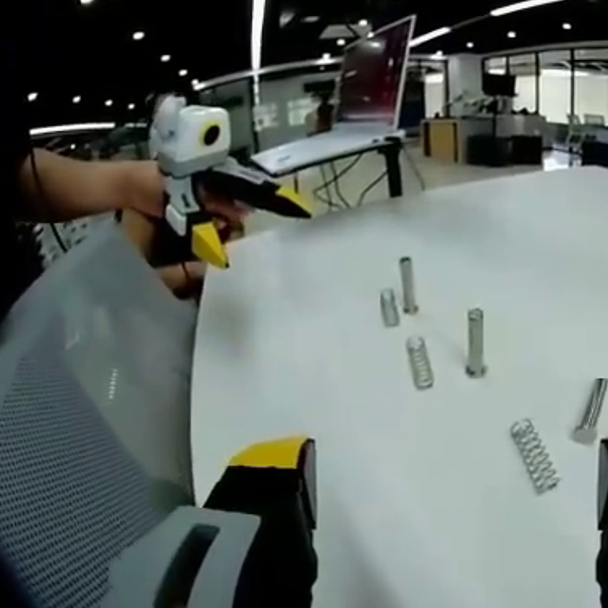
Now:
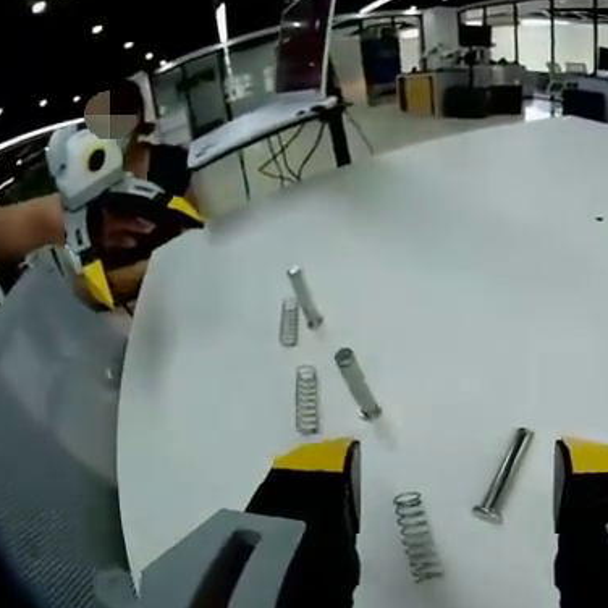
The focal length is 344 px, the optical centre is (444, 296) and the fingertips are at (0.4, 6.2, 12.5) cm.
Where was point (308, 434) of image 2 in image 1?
[423, 388]
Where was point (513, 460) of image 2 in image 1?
[598, 398]
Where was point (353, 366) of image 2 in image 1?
[479, 324]
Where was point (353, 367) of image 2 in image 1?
[479, 325]
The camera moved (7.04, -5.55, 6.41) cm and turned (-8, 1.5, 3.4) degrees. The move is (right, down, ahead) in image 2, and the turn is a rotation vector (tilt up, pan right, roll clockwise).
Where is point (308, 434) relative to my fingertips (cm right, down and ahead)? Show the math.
Match in image 1: (423, 388)
Lens distortion: too large to triangulate
Depth ≈ 20.2 cm
Right of the camera ≈ -9.1 cm
Down from the camera ≈ 9.2 cm
Offset = (right, down, depth) - fingertips = (-9.1, 9.2, 20.2) - (0.4, 6.2, 12.5) = (-9.5, 3.0, 7.7) cm
Between the fingers? no
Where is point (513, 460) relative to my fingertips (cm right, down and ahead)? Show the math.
Match in image 1: (598, 398)
Lens distortion: significant, but it mostly cancels in the depth
Without the rotation = (598, 398) rotated by (8, -1.5, -3.4) degrees = (587, 338)
Shift in y = 338 - 460 = -122 px
Pixels from centre = 338 - 296 = 42 px
Depth = (focal length · move down - pixels from centre · move ahead) / shift = (344 · (-5.55) - 42 · 6.41) / (-122) = (-1909.2 - 269.22) / (-122) = -2178.42 / (-122) = 17.9 cm
Right of the camera ≈ 4.0 cm
Down from the camera ≈ 9.5 cm
Offset = (right, down, depth) - fingertips = (4.0, 9.5, 17.9) - (0.4, 6.2, 12.5) = (3.6, 3.3, 5.4) cm
Between the fingers? no
